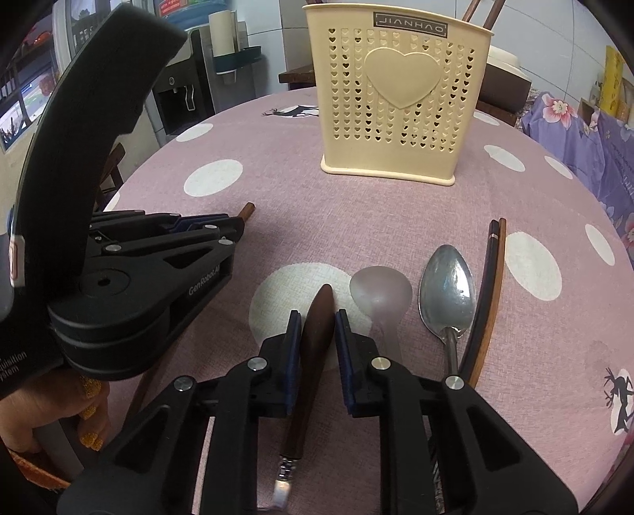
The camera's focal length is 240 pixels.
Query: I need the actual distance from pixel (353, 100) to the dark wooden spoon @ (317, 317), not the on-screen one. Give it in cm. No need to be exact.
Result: The distance of pixel (353, 100) from the dark wooden spoon @ (317, 317) is about 16 cm.
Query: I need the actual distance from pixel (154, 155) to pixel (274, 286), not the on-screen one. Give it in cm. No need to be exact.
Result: The distance of pixel (154, 155) from pixel (274, 286) is about 34 cm.
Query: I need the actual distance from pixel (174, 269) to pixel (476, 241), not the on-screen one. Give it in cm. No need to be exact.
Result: The distance of pixel (174, 269) from pixel (476, 241) is about 19 cm.
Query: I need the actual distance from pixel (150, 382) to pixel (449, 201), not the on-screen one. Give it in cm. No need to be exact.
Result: The distance of pixel (150, 382) from pixel (449, 201) is about 26 cm.
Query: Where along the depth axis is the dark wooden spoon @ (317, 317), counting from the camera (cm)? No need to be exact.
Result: From where the picture was taken, the dark wooden spoon @ (317, 317) is about 12 cm away.
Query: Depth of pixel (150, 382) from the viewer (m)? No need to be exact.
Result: The distance from the camera to pixel (150, 382) is 0.11 m.
